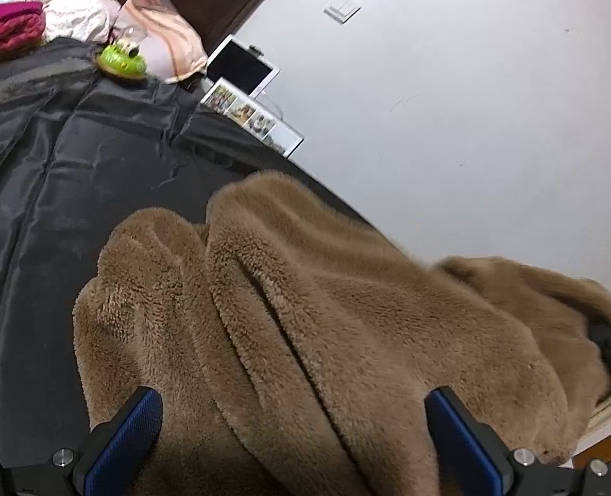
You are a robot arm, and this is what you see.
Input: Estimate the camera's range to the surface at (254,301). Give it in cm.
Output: Roughly 11.8 cm.
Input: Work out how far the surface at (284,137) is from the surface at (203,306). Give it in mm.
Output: 740 mm or so.
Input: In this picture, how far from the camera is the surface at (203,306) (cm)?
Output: That's 12.2 cm.
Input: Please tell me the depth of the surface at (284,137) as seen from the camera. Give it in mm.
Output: Looks like 792 mm.
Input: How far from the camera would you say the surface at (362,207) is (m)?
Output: 1.074 m, roughly.
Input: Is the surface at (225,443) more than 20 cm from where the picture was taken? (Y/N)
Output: N.
